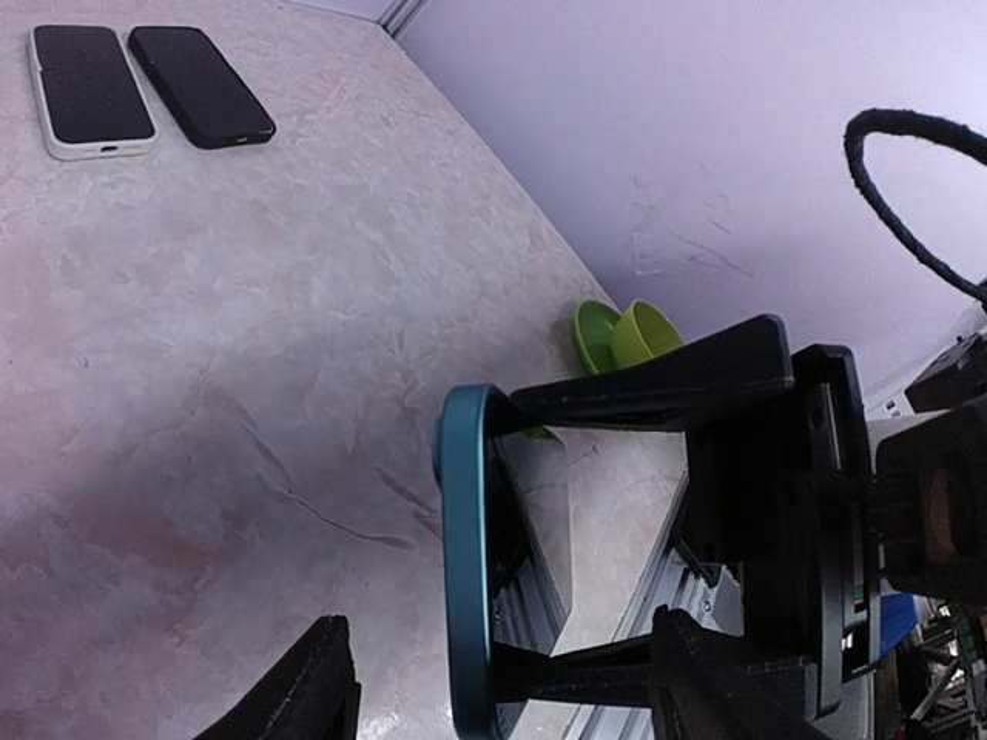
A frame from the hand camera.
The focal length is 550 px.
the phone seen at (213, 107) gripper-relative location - 201mm to the left; 115mm up; 310mm forward
